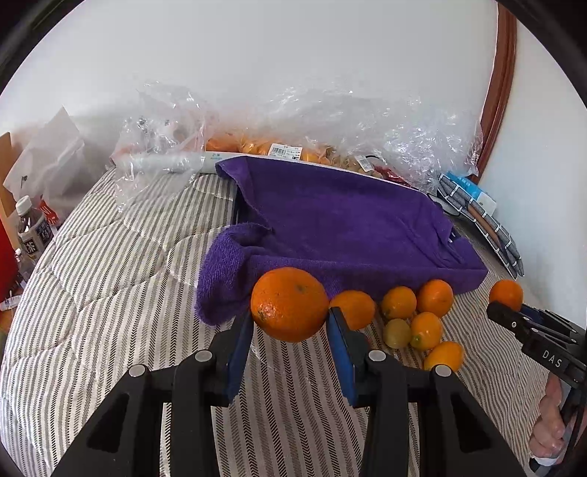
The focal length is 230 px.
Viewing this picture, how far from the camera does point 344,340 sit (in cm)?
8.5

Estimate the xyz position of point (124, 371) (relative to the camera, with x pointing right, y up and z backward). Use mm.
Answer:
(-112, -85, -100)

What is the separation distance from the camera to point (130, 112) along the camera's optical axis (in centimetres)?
33.8

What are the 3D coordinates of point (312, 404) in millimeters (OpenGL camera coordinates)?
(13, -105, -117)

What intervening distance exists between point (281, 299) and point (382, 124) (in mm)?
461

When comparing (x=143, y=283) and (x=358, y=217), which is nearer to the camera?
(x=143, y=283)

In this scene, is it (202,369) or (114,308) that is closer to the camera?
(202,369)

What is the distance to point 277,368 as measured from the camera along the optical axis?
0.438 ft

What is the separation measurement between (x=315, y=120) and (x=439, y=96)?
350 mm

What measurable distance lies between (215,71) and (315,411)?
522 millimetres

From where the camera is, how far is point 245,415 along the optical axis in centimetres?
10.4

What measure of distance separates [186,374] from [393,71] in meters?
0.614

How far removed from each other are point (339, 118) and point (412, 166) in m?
0.178

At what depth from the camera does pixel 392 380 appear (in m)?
0.060

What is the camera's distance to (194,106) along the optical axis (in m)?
0.225

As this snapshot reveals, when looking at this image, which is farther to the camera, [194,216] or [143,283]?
[194,216]

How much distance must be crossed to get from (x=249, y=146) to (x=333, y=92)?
0.216 meters

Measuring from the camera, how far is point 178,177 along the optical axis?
0.988 feet

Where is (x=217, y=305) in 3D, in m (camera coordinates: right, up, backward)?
(-0.052, -0.045, -0.144)

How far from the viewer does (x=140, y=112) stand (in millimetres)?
257

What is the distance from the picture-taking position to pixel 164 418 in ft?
0.282

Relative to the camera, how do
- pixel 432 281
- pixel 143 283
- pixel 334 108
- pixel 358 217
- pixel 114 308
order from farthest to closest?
pixel 334 108, pixel 358 217, pixel 432 281, pixel 143 283, pixel 114 308

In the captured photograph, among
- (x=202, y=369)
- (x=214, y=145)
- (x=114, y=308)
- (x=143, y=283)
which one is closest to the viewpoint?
(x=202, y=369)
